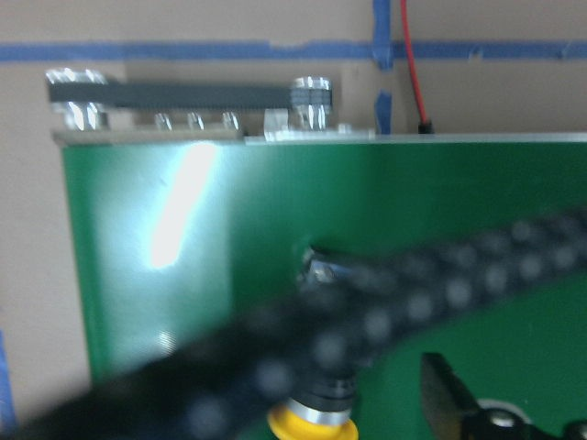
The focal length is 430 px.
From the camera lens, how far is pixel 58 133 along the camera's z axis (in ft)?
0.579

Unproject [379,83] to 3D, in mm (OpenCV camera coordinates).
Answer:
(48, -79, 243)

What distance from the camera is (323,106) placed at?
20.6cm

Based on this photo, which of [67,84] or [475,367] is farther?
[475,367]

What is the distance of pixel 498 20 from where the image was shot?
0.238 metres

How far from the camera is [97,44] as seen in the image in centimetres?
23.5

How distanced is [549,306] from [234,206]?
0.154m

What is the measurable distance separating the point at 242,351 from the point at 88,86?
0.129 m

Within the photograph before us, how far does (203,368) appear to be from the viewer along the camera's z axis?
114 millimetres

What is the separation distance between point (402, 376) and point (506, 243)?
0.279 feet

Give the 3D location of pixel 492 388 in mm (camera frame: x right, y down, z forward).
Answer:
(95, 81, 206)

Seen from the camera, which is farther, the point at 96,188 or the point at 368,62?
the point at 368,62

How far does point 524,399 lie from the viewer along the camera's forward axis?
0.681 ft

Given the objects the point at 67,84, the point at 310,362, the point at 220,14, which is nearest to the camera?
the point at 310,362

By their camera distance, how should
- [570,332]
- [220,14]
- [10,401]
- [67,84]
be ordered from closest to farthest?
[67,84] → [570,332] → [220,14] → [10,401]

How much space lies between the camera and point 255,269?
0.620 feet

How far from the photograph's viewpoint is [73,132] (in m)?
0.176

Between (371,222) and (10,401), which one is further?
(10,401)

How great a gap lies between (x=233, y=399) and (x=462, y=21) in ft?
0.756

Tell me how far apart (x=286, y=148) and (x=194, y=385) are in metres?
0.102

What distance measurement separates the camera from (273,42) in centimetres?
23.7

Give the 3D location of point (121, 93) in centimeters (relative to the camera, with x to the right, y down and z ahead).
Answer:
(-7.3, -5.4, 17.9)

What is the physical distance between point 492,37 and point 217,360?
23.0cm
